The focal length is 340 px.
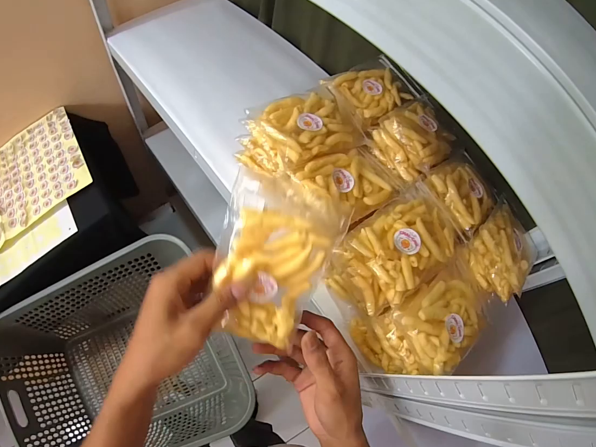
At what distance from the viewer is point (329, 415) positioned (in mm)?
271

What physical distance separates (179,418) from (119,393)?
2.237 ft

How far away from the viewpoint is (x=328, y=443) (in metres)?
0.289

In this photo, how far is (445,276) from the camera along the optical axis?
353mm

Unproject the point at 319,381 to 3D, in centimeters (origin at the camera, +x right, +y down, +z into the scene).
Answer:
(2.2, 13.9, 27.4)

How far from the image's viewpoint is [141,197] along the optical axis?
4.212ft

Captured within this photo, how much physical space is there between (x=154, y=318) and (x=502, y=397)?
26.8 centimetres

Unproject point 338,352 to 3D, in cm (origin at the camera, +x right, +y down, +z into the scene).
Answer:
(4.2, 12.5, 31.1)

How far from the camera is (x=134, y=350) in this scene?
230 millimetres

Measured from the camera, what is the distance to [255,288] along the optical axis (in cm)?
27.5

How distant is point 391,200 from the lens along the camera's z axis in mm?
377

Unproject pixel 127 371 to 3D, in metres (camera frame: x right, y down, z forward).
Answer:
(-0.138, 0.118, 0.226)

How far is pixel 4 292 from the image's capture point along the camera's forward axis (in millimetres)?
503

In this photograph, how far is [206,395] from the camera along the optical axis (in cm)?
82.8
